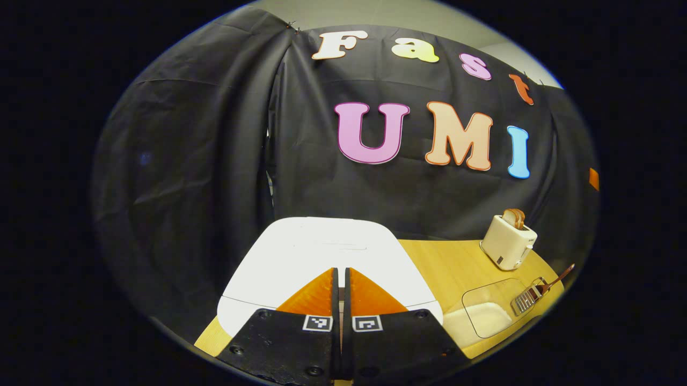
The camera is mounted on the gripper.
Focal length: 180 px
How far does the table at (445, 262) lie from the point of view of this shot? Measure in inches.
16.0
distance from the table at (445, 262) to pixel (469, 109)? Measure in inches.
25.6
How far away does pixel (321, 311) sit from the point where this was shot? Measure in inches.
3.0
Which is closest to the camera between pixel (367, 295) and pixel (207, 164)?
pixel (367, 295)
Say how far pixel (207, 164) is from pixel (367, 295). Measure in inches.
22.7
